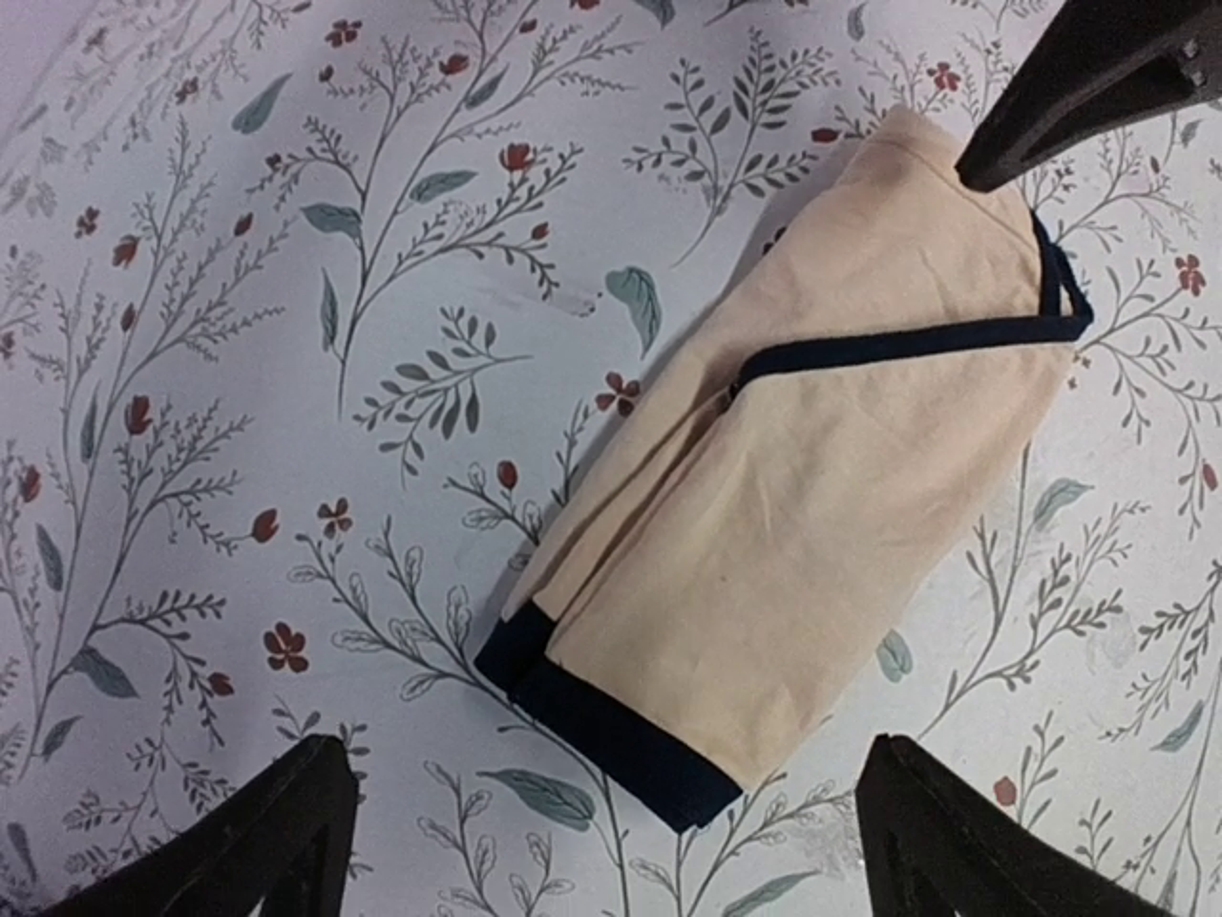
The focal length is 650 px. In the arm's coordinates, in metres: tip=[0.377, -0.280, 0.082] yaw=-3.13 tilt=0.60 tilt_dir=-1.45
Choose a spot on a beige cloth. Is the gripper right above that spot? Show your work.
Beige cloth: at (739, 549)
Spot straight below the gripper: (626, 695)
Offset right in the picture ≈ 0.028 m
Offset up in the picture ≈ 0.036 m
Picture right, in the arm's axes = (cos(yaw), sin(yaw)) = (cos(-3.13), sin(-3.13)) = (-1.000, -0.012)
Picture up, in the arm's axes = (-sin(yaw), cos(yaw)) = (0.012, -1.000)
Move = offset right · picture right + offset up · picture up = 0.028 · (-1.000, -0.012) + 0.036 · (0.012, -1.000) = (-0.028, -0.036) m
New position = tip + move = (0.377, -0.280) + (-0.028, -0.036) = (0.349, -0.316) m
Distance to move = √((-0.028)² + (-0.036)²) = 0.046 m
Lined up (within 0.02 m)? 0.046 ≥ 0.02, so no
